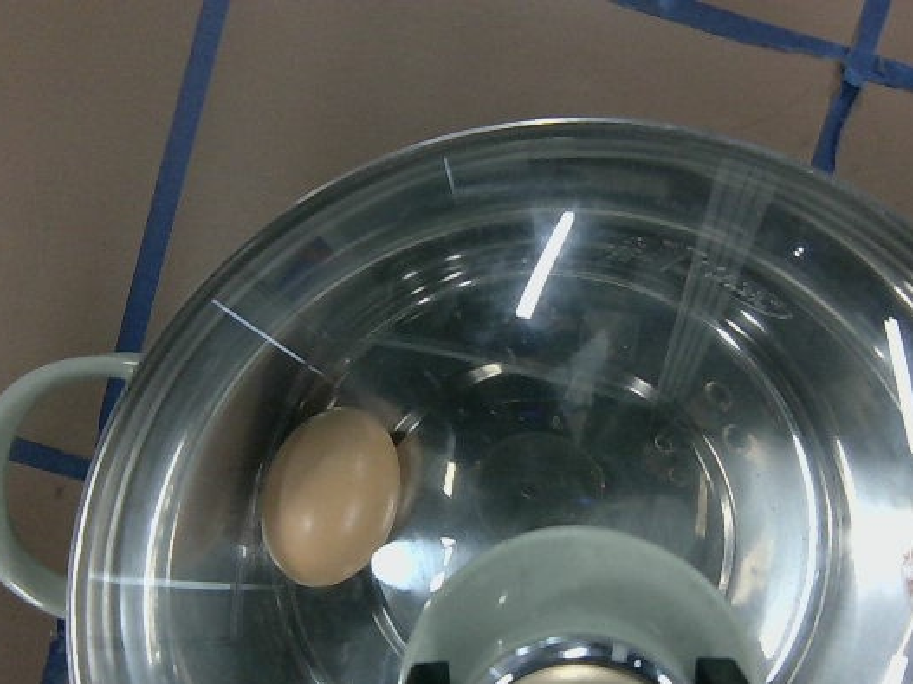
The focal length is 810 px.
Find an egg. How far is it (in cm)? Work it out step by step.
Pixel: (331, 480)
Edges: (330, 411), (330, 584)
Size in pixels = 584 - 411 = 173 px
Physical size ~ 5.5 cm
Depth = focal length * physical size / size in pixels = 810 * 5.5 / 173 = 25.8 cm
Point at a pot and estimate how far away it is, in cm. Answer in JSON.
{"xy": [652, 333], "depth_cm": 26.6}
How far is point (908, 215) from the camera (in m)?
0.32
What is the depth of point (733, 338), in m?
0.26
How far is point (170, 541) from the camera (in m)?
0.21
